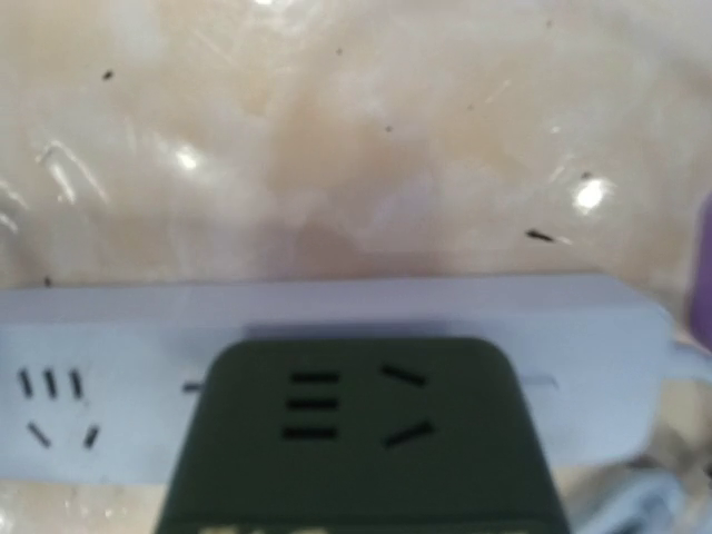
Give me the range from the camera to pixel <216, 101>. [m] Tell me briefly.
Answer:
The camera is separated from pixel <216, 101> by 0.126 m.
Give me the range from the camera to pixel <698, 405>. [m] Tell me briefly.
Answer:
The camera is separated from pixel <698, 405> by 0.166 m.
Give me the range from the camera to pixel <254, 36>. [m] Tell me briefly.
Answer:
The camera is separated from pixel <254, 36> by 0.122 m.
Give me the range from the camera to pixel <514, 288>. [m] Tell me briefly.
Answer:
The camera is separated from pixel <514, 288> by 0.134 m.
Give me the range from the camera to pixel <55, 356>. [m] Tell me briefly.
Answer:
The camera is separated from pixel <55, 356> by 0.114 m.
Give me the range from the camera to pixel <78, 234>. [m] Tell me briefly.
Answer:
The camera is separated from pixel <78, 234> by 0.133 m.
